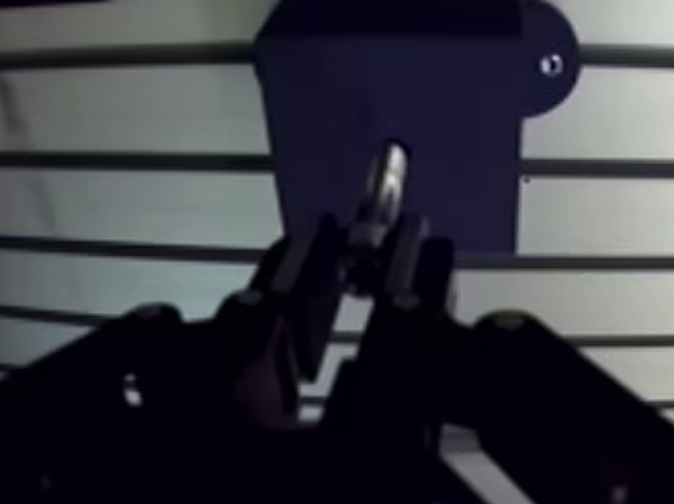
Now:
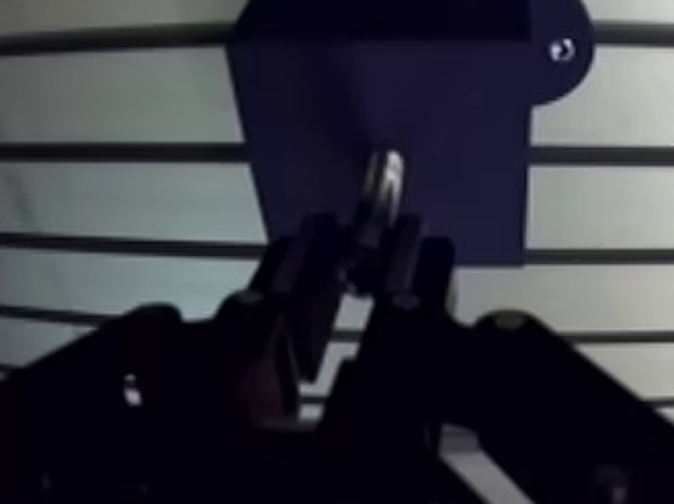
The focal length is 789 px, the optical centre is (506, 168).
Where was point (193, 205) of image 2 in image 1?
[210, 212]
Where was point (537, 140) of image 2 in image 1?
[528, 152]
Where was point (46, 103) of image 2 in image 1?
[73, 114]
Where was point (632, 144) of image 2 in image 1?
[616, 157]
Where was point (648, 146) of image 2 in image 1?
[632, 160]
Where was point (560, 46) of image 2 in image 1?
[549, 61]
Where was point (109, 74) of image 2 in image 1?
[135, 88]
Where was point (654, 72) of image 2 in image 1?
[637, 91]
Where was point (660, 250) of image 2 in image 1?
[644, 258]
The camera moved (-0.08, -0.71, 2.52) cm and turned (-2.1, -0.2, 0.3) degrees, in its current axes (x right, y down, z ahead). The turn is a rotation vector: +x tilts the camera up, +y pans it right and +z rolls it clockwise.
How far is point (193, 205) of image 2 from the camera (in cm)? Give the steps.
Match in image 1: (210, 212)
Lens distortion: too large to triangulate
Depth by eye ≈ 30.1 cm
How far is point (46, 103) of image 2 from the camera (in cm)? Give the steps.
Match in image 1: (73, 114)
Lens distortion: too large to triangulate
Depth by eye ≈ 27.1 cm
